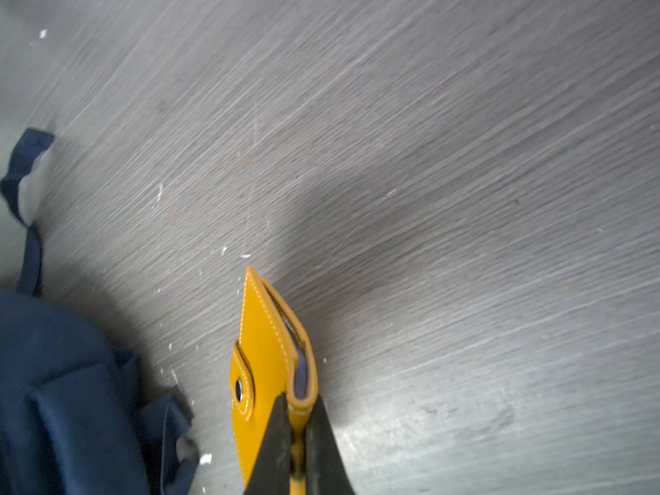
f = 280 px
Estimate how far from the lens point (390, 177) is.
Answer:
155 mm
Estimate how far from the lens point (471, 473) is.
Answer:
147 mm
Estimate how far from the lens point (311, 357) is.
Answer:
87 mm
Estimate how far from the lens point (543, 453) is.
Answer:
139 mm
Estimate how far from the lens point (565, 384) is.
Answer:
136 mm
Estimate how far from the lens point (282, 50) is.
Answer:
172 mm
